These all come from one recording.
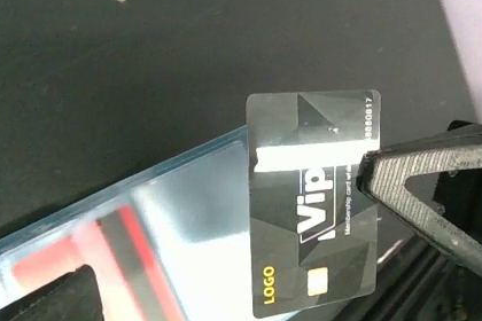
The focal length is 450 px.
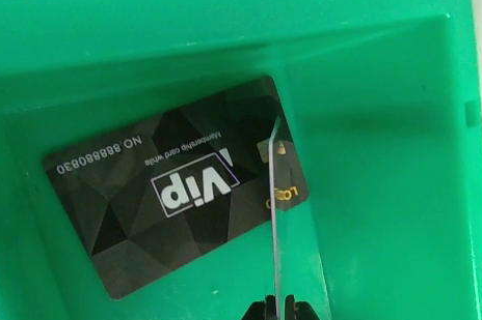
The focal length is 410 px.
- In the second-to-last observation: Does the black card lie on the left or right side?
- right
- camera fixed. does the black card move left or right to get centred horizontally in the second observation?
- right
